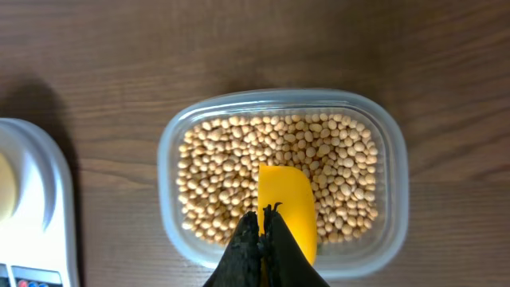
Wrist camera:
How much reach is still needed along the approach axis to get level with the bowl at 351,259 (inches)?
1.8 inches more.
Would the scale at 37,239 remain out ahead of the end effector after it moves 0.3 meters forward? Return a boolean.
False
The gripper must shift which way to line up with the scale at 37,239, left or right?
I'm going with left.
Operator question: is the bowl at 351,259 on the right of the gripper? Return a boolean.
True
